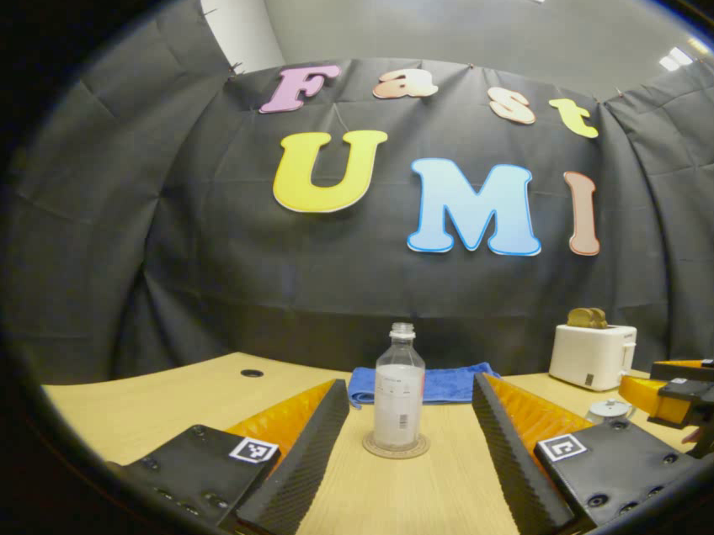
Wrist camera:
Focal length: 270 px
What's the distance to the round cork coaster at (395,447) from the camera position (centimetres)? 28.9 centimetres.
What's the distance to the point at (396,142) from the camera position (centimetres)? 74.6 centimetres.
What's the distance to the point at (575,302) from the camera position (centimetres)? 60.1 centimetres.
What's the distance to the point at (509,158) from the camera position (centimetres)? 68.6 centimetres.
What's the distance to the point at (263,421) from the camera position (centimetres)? 9.4 centimetres.
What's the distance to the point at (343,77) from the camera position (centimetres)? 89.3 centimetres.
